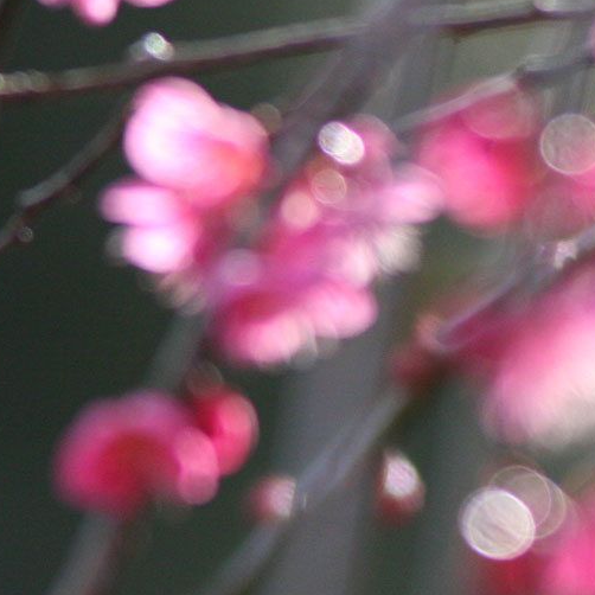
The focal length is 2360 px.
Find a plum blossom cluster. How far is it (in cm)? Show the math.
Pixel: (294, 236)
Edge pixels: (120, 181), (402, 267)
Size in pixels = sqrt((402 - 120)**2 + (267 - 181)**2) = 295 px
Physical size ~ 5.1 cm
Distance = focal length * physical size / size in pixels = 2360 * 5.1 / 295 = 40.8 cm
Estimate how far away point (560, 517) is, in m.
0.416
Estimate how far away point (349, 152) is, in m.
0.408
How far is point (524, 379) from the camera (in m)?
0.421
